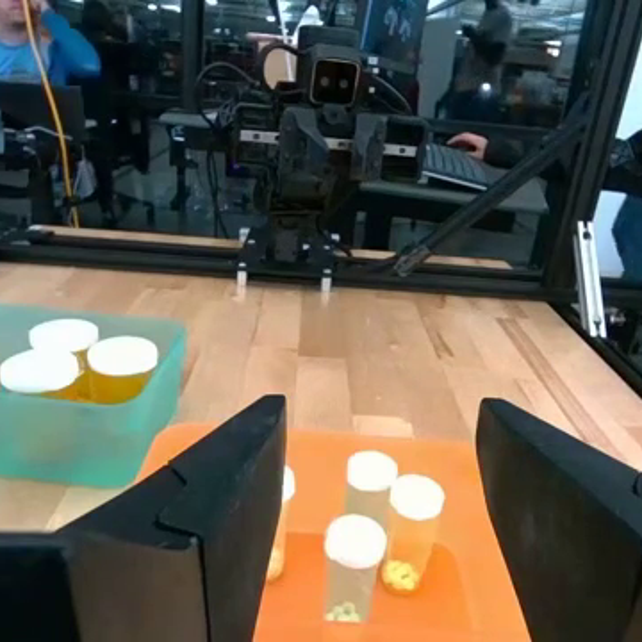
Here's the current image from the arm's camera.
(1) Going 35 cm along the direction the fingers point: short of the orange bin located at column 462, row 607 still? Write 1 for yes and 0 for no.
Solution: 0
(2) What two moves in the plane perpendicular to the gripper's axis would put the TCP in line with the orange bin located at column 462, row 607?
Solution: Move the gripper 6.1 cm to the right and 19.4 cm down.
